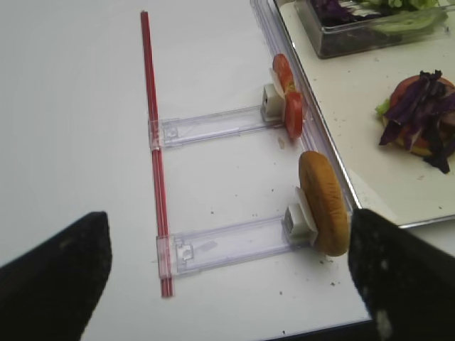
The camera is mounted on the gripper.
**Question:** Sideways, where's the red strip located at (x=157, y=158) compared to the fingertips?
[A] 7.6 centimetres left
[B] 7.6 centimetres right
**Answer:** [A] 7.6 centimetres left

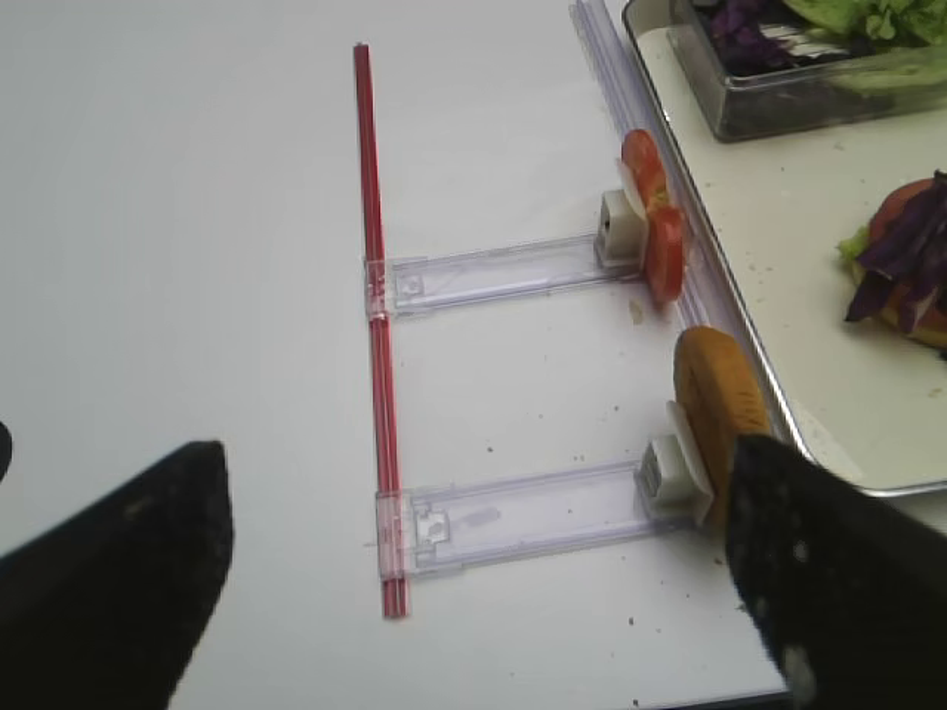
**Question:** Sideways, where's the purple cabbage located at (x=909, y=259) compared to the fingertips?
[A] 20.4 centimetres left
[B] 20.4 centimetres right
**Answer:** [B] 20.4 centimetres right

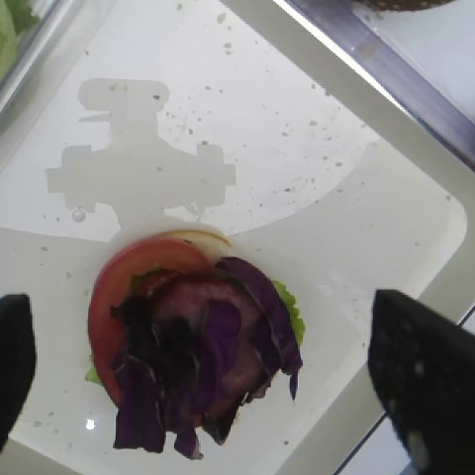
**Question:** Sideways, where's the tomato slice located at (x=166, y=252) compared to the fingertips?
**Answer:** 1.4 centimetres left

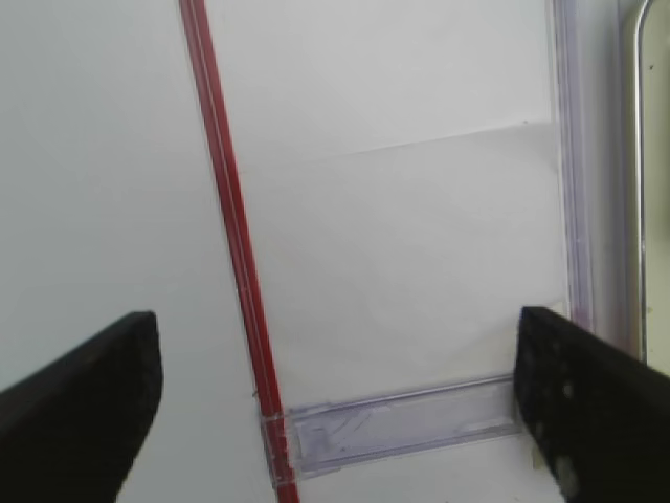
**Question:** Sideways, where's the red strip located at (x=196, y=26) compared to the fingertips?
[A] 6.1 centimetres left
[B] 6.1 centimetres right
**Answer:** [A] 6.1 centimetres left

